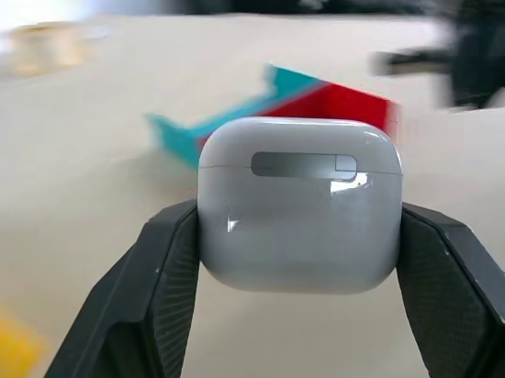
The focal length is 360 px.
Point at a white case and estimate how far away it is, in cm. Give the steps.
Pixel: (300, 194)
Endpoints: (197, 201), (400, 208)
Size in pixels = sqrt((400 - 197)**2 + (208 - 201)**2) = 203 px
True size ~ 5.0 cm
Distance = focal length * true size / size in pixels = 360 * 5.0 / 203 = 8.9 cm
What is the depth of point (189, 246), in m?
0.087
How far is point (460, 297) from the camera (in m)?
0.064
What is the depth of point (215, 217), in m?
0.089
